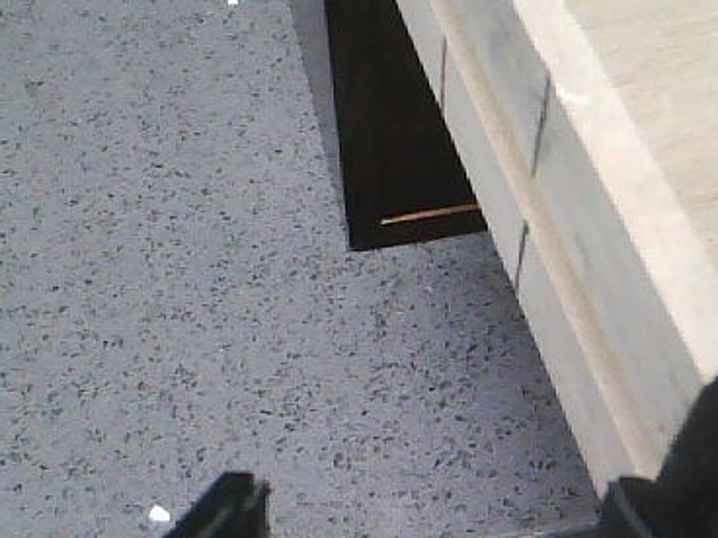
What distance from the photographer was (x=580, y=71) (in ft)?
0.49

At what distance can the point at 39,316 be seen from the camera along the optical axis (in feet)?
1.10

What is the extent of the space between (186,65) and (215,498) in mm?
340

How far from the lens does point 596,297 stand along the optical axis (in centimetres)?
15.1

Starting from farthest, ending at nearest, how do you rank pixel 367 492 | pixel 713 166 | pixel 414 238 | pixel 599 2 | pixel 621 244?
pixel 414 238 > pixel 367 492 > pixel 599 2 > pixel 713 166 > pixel 621 244

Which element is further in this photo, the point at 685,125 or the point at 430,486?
the point at 430,486

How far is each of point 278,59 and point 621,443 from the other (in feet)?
0.99

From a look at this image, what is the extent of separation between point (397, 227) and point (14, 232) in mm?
139

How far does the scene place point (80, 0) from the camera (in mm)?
450

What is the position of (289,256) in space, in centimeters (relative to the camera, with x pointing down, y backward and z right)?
(-0.5, -34.8, -2.5)

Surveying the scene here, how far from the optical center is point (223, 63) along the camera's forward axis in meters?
0.42

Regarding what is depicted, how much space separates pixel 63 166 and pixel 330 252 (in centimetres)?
11.4

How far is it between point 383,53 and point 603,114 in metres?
0.15

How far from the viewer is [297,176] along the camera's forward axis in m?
0.37

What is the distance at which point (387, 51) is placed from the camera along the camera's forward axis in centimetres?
28.2

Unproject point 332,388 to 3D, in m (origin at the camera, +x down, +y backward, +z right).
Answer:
(0.039, -0.312, -0.008)

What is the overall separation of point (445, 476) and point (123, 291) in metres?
0.13

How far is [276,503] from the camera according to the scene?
0.29 meters

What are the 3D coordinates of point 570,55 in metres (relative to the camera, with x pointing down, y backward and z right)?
(-0.034, -0.151, 0.034)

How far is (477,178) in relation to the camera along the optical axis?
0.21 m

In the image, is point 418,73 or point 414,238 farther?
point 414,238

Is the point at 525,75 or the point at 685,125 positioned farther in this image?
the point at 685,125

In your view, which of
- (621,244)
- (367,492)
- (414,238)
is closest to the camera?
(621,244)
